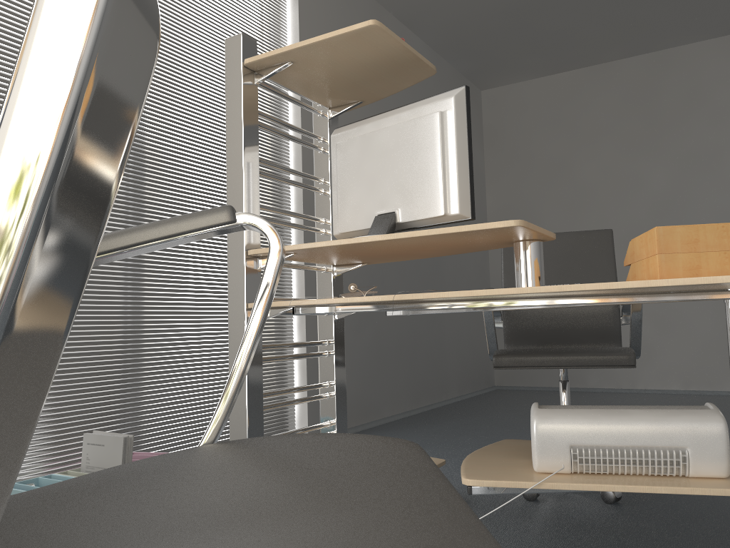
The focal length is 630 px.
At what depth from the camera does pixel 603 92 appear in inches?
228

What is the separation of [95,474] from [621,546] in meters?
1.68

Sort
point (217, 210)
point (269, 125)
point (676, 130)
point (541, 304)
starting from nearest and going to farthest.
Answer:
point (217, 210) → point (541, 304) → point (269, 125) → point (676, 130)

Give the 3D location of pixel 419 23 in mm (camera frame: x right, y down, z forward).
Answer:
(427, -1955, 4947)

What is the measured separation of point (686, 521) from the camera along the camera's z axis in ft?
6.61

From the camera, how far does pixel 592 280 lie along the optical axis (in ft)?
8.88

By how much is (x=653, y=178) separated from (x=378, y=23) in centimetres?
458

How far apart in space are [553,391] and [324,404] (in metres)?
4.04

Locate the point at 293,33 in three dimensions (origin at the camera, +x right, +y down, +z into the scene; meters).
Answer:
(-0.42, -1.42, 3.73)

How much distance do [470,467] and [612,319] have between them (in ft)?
4.26

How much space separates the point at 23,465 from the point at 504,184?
5.03 m

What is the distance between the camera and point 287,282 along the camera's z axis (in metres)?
3.58

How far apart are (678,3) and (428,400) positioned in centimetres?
354

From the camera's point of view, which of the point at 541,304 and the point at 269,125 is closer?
the point at 541,304

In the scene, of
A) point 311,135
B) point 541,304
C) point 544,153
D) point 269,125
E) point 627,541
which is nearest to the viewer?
point 541,304

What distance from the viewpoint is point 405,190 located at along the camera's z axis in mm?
1816

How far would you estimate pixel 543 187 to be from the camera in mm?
6041

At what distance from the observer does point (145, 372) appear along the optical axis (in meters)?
2.69

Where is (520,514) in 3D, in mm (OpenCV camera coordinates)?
(526, 815, 2143)

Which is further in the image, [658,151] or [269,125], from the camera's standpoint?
[658,151]

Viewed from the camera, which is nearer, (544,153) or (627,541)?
(627,541)

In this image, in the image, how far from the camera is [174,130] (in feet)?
9.56

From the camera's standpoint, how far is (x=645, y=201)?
5.57m
